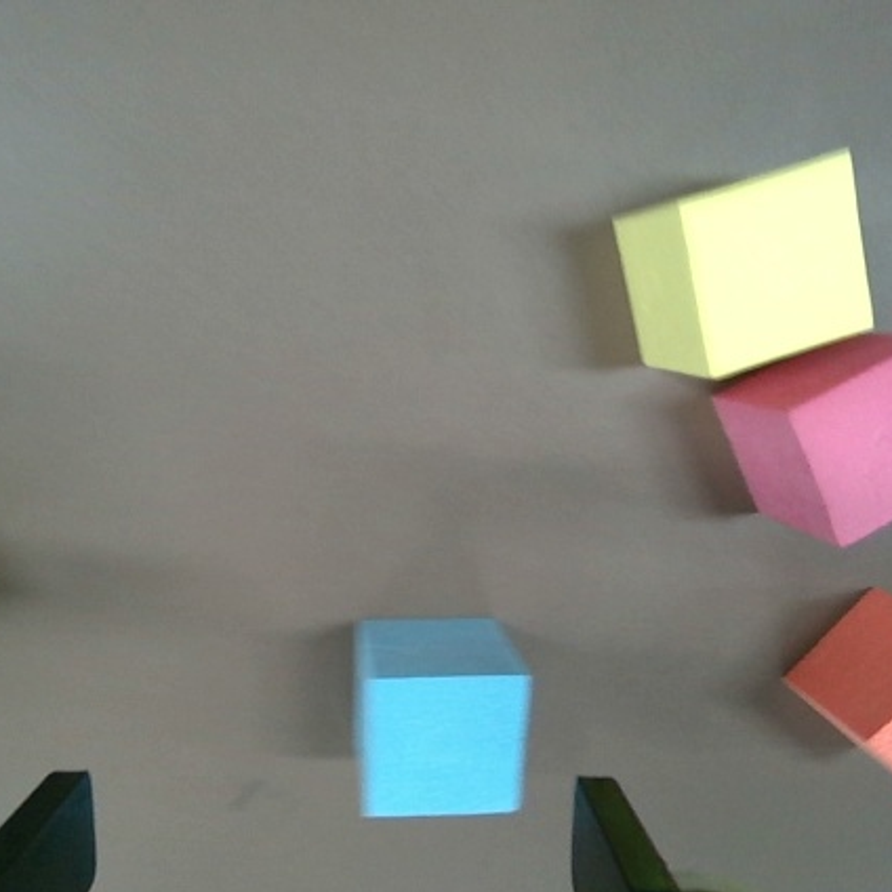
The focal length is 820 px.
> Picture this frame reflected across its vertical center line. On which side of the blue block located at <444, 684>, left or right, does the yellow block located at <747, 272> land?
Left.
> If the yellow block located at <747, 272> switched sides relative to the gripper, would it end up on the camera's left?
Yes.
> Treating the image as a 2D array with row 0 at the bottom, is the purple block located at <846, 432> in a higher-numbered row than the blue block located at <444, 684>?
Yes.
> Which way, right or left in the camera view, would the blue block located at <444, 684> need to slide to close the horizontal gap with the purple block located at <846, 432>?
Right.
> If the purple block located at <846, 432> were dragged vertically to the bottom of the photo, would the bottom-left quarter contain it?
No.
